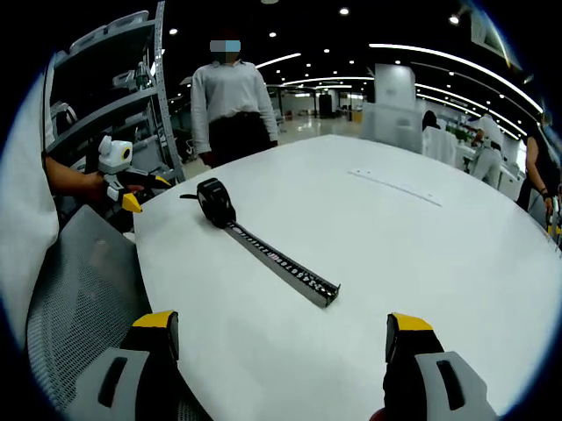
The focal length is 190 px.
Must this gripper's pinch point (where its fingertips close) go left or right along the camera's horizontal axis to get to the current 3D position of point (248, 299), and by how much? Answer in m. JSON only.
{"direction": "left", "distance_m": 0.046}

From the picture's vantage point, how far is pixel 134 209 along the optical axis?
249 mm

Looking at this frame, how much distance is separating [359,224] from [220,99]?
99.2 cm

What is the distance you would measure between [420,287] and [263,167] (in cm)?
56.7

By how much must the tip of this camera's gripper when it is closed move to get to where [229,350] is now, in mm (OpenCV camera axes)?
(-61, 73, 27)

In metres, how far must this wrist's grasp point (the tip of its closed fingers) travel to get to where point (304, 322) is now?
0.071

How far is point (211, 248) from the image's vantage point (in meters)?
0.304

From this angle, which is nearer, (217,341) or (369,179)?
(217,341)

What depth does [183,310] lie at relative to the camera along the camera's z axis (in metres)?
0.200

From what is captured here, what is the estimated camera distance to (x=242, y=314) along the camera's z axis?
188 mm

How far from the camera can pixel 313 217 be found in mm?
329

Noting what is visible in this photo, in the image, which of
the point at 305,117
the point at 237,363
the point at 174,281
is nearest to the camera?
the point at 237,363

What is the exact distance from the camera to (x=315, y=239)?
0.278 meters

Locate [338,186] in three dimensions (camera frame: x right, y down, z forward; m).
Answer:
(0.126, -0.080, 0.416)

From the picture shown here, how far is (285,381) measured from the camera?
0.412ft

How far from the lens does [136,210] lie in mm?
251

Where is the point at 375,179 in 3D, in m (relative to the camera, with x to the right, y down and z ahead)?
(0.231, -0.105, 0.424)

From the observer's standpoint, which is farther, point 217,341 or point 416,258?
point 416,258

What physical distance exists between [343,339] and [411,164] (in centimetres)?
60.0

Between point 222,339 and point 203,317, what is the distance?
0.039 m

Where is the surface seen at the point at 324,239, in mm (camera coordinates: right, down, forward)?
(60, 27, 275)

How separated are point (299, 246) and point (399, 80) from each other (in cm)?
411.6

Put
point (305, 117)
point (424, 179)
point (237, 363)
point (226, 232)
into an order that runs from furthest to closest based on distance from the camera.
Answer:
1. point (305, 117)
2. point (424, 179)
3. point (226, 232)
4. point (237, 363)

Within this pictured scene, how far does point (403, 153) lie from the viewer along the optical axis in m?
0.599

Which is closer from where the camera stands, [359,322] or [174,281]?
[359,322]

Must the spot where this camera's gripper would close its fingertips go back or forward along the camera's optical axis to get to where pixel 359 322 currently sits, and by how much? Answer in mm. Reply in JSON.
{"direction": "forward", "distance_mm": 41}

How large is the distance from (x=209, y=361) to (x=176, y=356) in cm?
10.1
